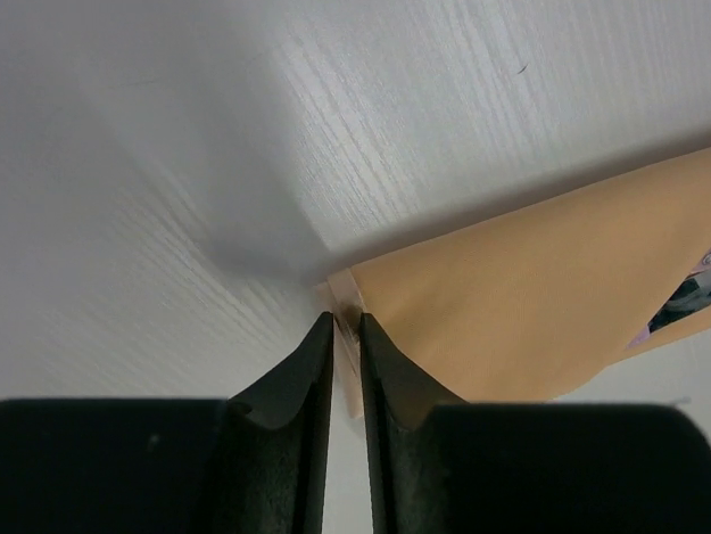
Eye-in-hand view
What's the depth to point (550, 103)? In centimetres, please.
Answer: ~15.0 centimetres
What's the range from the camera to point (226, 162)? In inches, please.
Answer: ~5.3 inches
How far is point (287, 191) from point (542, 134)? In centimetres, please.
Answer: ~9.0 centimetres
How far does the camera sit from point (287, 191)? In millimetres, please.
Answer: ~144 millimetres
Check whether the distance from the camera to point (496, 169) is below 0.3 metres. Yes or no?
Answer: Yes
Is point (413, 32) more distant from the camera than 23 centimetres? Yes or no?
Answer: No
